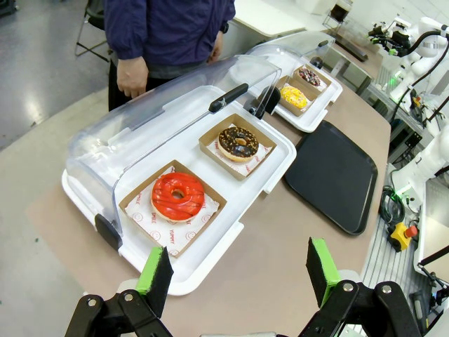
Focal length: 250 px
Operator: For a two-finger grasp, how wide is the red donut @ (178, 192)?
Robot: 91 millimetres
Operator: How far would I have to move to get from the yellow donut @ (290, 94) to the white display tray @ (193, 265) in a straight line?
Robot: 576 millimetres
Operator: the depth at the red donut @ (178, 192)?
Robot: 443 millimetres
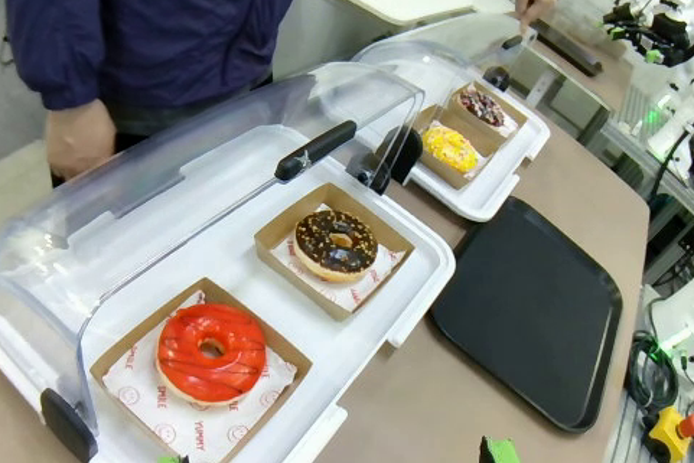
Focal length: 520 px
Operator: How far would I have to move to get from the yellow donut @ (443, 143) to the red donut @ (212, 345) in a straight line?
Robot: 493 millimetres
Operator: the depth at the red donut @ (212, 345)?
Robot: 444 millimetres
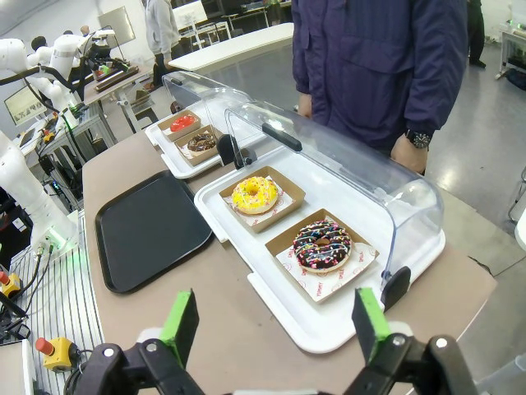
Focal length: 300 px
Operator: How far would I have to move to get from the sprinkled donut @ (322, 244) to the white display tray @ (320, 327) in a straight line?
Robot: 129 millimetres
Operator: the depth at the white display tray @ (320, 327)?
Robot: 392 millimetres
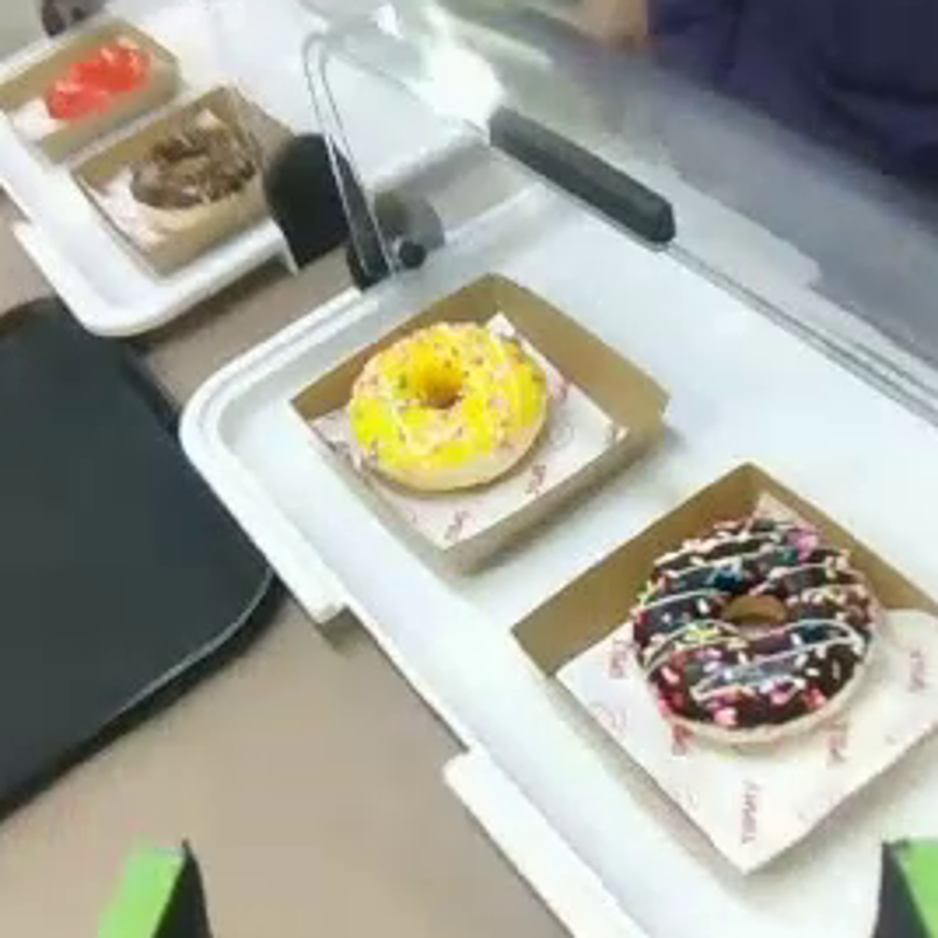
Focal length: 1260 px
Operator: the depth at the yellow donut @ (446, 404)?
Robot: 610 millimetres
